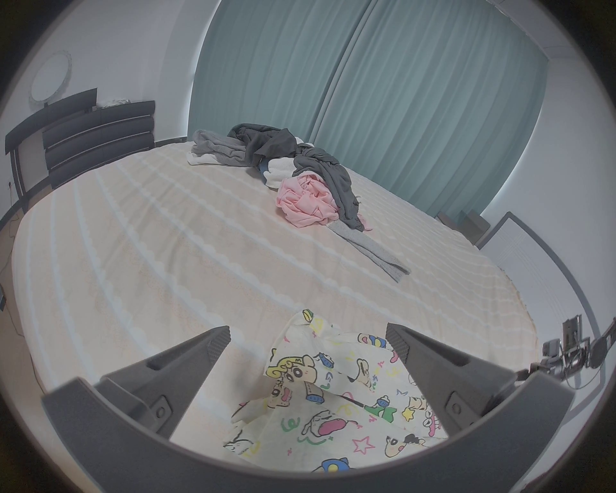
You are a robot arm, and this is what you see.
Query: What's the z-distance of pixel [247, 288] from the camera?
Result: Roughly 22.3 centimetres.
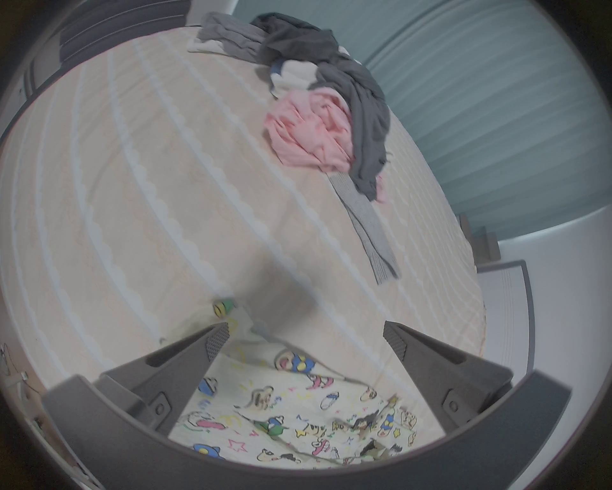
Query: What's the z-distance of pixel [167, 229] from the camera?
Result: Roughly 14.1 centimetres.
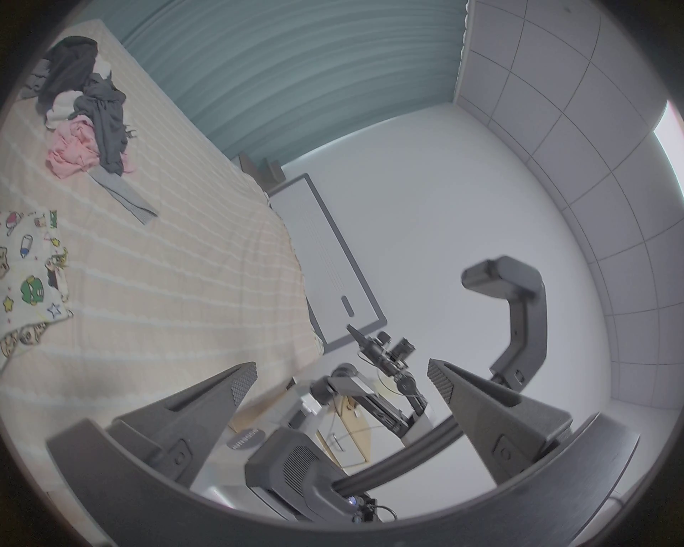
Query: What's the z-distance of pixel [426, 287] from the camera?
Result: Roughly 118.6 centimetres.
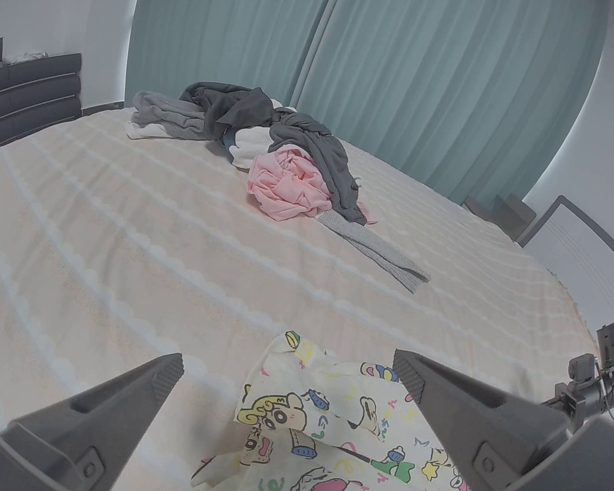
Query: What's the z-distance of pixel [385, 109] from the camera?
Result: Roughly 119.9 centimetres.
